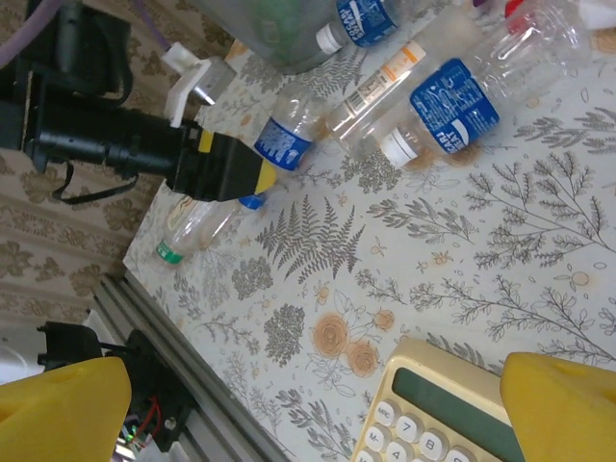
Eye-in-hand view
In the image, the sideways direction toward the bright blue label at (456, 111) for the gripper is right.
Best lateral move for the gripper to line up with the calculator: right.
The depth of the white-capped blue-labelled bottle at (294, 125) relative to the bright blue label, from the camera's perspective: farther.
